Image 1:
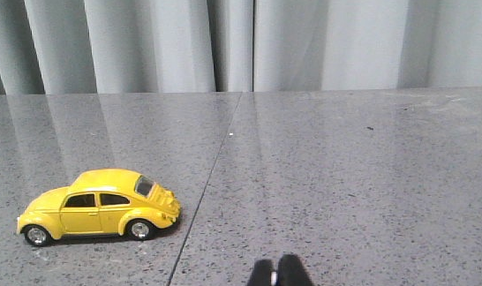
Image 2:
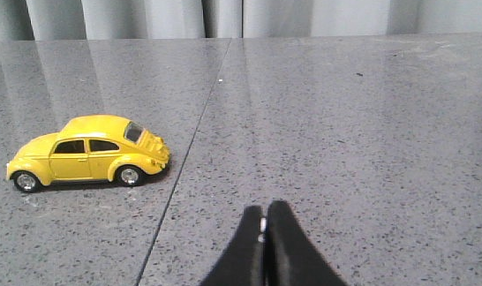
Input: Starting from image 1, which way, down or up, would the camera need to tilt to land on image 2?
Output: Down
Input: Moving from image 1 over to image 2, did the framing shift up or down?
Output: Down
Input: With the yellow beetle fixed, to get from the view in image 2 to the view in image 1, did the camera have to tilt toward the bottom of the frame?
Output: No
